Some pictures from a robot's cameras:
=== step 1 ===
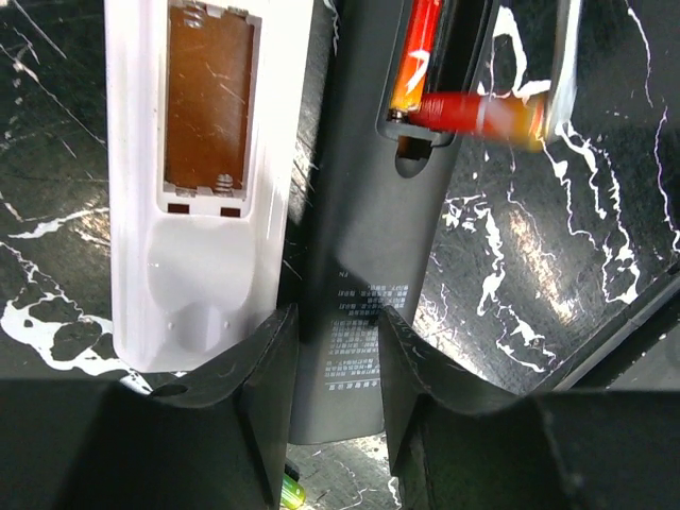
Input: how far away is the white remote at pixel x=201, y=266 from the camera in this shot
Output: 121mm.
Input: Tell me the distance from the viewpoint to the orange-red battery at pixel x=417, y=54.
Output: 115mm.
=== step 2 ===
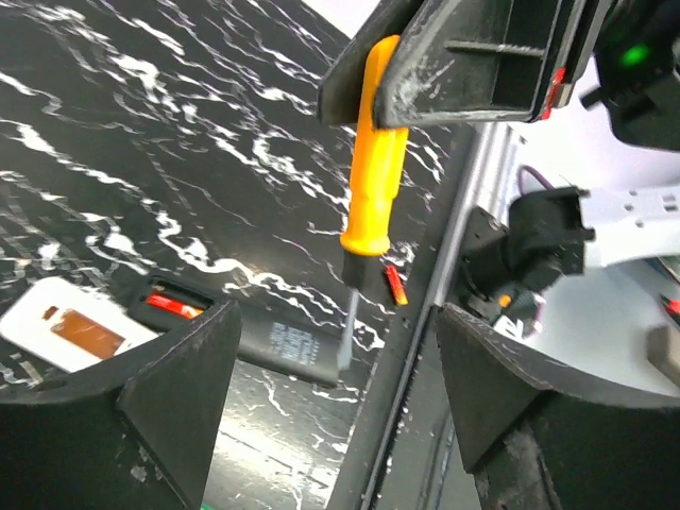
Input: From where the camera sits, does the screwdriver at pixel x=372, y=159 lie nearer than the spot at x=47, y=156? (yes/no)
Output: Yes.
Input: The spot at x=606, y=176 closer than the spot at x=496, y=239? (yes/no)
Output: No.
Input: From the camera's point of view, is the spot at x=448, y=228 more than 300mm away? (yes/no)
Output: Yes.
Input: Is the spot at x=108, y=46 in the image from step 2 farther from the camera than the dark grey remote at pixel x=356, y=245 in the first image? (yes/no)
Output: Yes.
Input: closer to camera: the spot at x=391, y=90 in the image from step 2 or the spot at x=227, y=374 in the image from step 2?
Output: The spot at x=391, y=90 in the image from step 2.
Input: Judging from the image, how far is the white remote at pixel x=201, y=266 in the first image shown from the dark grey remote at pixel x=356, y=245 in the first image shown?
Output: 49mm.
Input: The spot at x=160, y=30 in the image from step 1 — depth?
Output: 96mm.
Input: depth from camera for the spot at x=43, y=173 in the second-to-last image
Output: 114mm.
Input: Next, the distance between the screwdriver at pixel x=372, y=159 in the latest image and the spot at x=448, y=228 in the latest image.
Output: 418mm.
